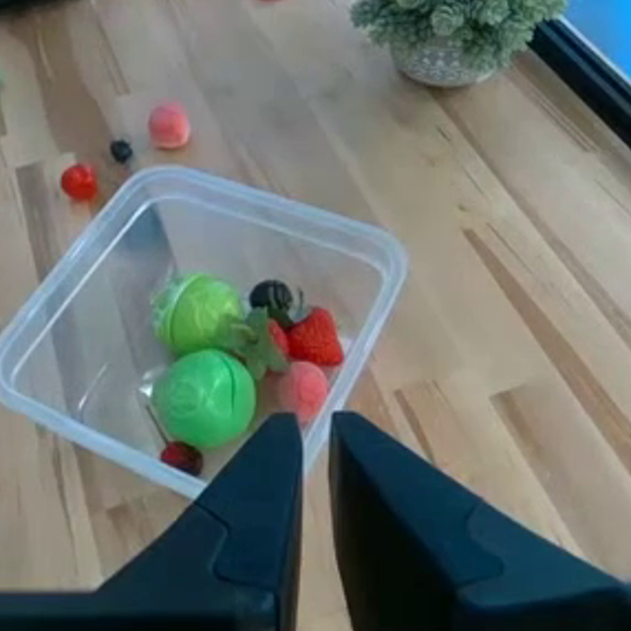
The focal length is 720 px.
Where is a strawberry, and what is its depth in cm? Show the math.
Pixel: (314, 336)
Edge pixels: (315, 307), (315, 362)
Size in the image = 362 - 307 = 55 px
Real size ~ 3.1 cm
Depth = focal length * real size / size in the image = 720 * 3.1 / 55 = 40.6 cm
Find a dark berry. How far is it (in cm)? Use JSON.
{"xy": [270, 298], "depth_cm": 40.1}
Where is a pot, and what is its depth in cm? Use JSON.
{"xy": [442, 69], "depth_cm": 51.9}
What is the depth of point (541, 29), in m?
0.558
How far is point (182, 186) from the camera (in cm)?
41.6
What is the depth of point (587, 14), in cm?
196.0
